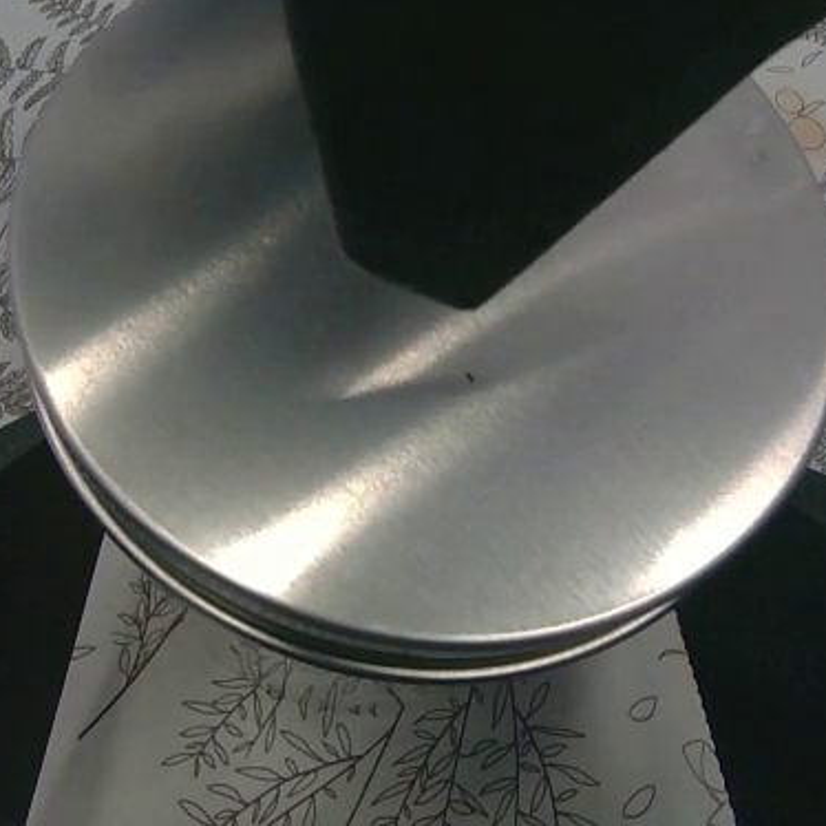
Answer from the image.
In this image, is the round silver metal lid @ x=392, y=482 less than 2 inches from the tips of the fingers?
no
